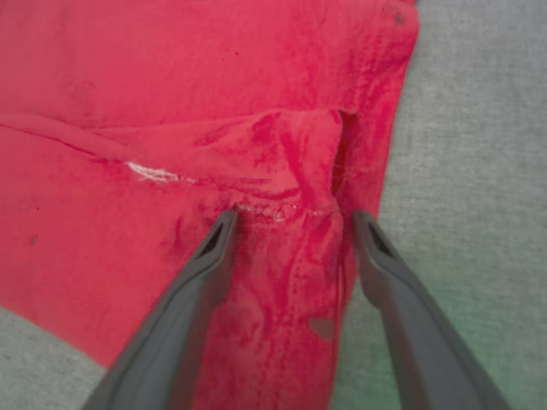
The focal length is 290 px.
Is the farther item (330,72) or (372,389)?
(330,72)

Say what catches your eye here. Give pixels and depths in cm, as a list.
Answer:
- table (534, 169): 9.1 cm
- garment (91, 81): 14.7 cm

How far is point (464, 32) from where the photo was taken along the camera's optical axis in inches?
4.53

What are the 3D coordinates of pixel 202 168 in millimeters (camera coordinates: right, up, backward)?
(-27, 14, -109)

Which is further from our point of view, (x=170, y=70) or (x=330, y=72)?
(x=170, y=70)

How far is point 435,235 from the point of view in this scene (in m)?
0.091

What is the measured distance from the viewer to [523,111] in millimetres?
98

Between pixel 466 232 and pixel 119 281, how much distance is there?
0.123 metres

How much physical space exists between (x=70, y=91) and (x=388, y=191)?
16.0 cm

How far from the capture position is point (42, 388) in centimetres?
10.7

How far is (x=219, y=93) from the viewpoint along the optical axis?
0.418ft

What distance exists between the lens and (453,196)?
3.70 inches

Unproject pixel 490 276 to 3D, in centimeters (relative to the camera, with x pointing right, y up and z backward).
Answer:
(6.8, -2.2, -8.5)

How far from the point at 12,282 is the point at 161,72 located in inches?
4.38

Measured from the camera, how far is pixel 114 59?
0.490 feet

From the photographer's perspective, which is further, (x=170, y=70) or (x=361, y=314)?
(x=170, y=70)

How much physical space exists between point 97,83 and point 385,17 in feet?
0.453

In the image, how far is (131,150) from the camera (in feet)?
0.390
